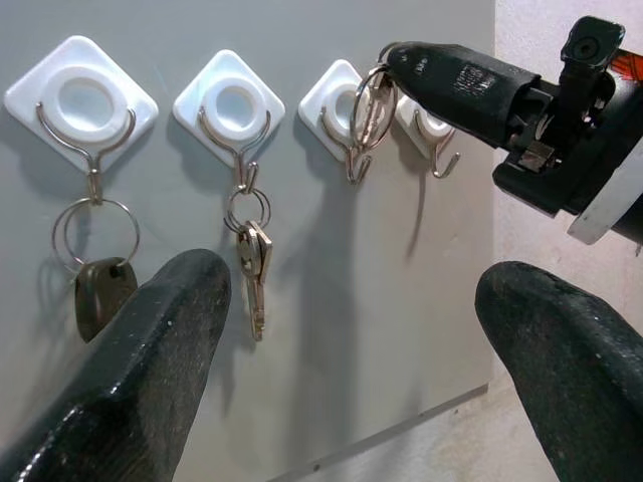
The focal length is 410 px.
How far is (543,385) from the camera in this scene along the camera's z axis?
0.076 m

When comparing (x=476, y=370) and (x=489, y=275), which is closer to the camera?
(x=489, y=275)

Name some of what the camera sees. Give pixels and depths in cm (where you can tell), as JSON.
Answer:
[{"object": "key ring", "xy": [372, 95]}, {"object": "dark key fob", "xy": [101, 295], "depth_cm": 14.6}, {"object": "silver key", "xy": [256, 276], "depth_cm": 18.8}]

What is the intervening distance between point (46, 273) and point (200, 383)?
0.111 m

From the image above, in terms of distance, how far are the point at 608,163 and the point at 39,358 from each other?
0.212 m

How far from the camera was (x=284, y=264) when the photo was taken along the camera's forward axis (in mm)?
207

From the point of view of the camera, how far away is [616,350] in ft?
0.201

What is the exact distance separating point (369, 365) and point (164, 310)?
19.3 cm

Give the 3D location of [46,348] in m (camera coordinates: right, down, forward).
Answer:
(-0.110, 0.043, 0.158)

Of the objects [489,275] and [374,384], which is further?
[374,384]

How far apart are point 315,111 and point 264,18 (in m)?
0.047

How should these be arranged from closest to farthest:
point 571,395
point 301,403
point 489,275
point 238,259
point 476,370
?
point 571,395, point 489,275, point 238,259, point 301,403, point 476,370

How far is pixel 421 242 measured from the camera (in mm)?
250

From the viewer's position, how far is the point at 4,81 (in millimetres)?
143

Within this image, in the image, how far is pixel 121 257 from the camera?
0.548 feet

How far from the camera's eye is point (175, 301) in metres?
0.071

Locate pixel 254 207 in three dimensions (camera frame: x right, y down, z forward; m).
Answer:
(-0.034, -0.015, 0.194)

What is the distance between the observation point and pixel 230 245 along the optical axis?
0.190 metres
